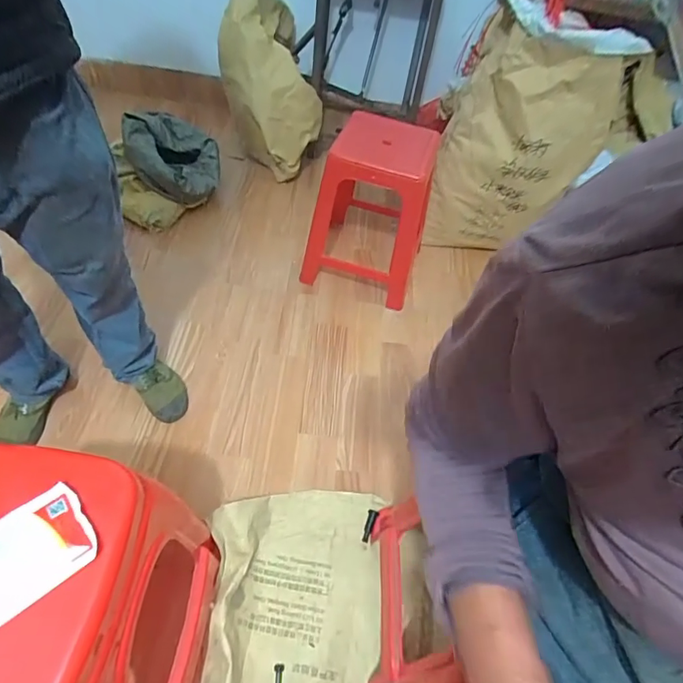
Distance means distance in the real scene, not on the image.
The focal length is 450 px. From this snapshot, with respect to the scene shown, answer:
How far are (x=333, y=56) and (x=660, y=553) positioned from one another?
221.1cm

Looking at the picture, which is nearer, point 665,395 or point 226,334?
point 665,395

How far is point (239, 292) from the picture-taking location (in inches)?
57.47

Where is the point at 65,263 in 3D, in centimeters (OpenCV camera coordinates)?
(-47.1, -13.2, 77.6)

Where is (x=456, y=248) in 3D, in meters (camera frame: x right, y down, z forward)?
(0.439, -0.355, 1.745)

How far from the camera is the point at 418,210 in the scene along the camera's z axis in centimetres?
133.2

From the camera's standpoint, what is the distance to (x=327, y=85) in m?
2.129

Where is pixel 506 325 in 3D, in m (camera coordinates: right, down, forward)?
(0.081, -0.008, 0.223)

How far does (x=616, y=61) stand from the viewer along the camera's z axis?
125.9 centimetres

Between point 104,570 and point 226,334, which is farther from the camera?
point 226,334

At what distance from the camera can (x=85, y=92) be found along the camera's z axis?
0.623m

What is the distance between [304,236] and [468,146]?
696 mm

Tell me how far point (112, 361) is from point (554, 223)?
108.8cm

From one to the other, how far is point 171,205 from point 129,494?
1299 mm

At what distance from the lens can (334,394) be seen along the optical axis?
1.246 m

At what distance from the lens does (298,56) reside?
1813 mm

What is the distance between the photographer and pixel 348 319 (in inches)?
56.01

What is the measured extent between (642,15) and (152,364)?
193.5cm

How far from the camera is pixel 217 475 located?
41.11 inches

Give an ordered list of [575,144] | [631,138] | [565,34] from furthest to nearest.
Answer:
[631,138], [575,144], [565,34]

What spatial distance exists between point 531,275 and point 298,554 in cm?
93.1

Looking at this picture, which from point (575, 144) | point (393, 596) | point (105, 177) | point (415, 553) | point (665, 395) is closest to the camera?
point (665, 395)

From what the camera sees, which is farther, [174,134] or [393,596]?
[174,134]
